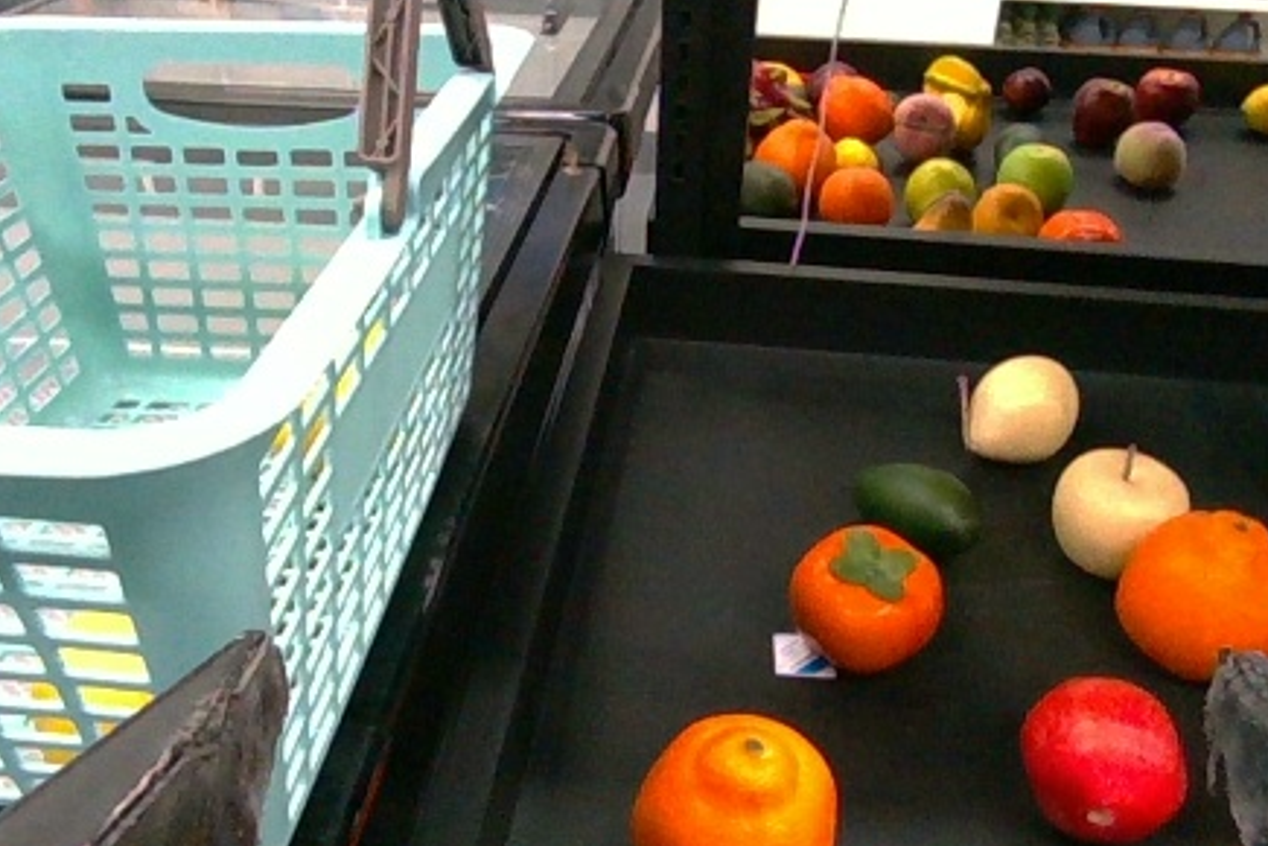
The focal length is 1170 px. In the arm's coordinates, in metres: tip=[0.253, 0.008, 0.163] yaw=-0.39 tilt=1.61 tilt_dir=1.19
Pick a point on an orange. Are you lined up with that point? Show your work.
Orange: at (733, 821)
Spot straight below the gripper: below the picture
Offset right in the picture ≈ 0.039 m
Offset up in the picture ≈ 0.273 m
Picture right, in the arm's axes = (cos(yaw), sin(yaw)) = (cos(-0.39), sin(-0.39)) = (0.925, -0.380)
Picture up, in the arm's axes = (-sin(yaw), cos(yaw)) = (0.380, 0.925)
Move = offset right × picture right + offset up × picture up = 0.039 × (0.925, -0.380) + 0.273 × (0.380, 0.925) = (0.140, 0.238) m
Target = tip + move = (0.253, 0.008) + (0.140, 0.238) = (0.393, 0.246) m
Distance to move = √(0.140² + 0.238²) = 0.276 m
Lined up (within 0.02 m)? 0.276 ≥ 0.02, so no
